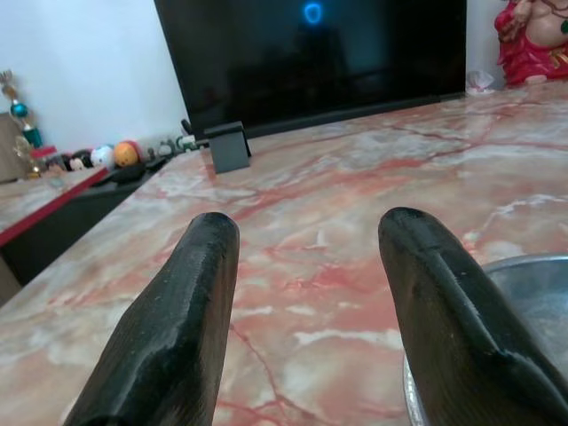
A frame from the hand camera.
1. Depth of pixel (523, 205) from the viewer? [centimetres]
33.6 cm
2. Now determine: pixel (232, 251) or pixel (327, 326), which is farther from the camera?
pixel (327, 326)
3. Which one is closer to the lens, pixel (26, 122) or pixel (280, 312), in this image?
pixel (280, 312)
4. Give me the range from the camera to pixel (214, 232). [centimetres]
8.9 cm
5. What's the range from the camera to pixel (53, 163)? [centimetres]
149.7 cm
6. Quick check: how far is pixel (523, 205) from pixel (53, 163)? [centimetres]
168.7 cm
